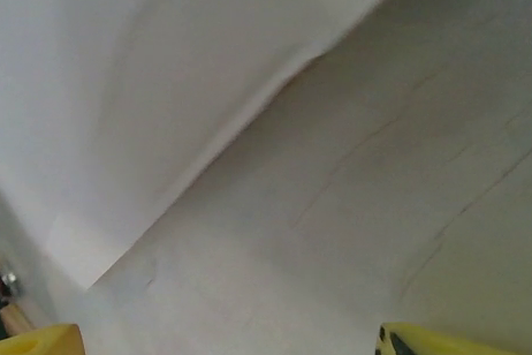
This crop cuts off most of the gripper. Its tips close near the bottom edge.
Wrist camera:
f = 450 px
remaining gripper advance to the paper box at (89, 47) (mm): 80
left or right from the jaws to the paper box at (89, 47): left
fingers-to-paper box at (89, 47) vertical offset, tool frame (mm; positive means down): -45
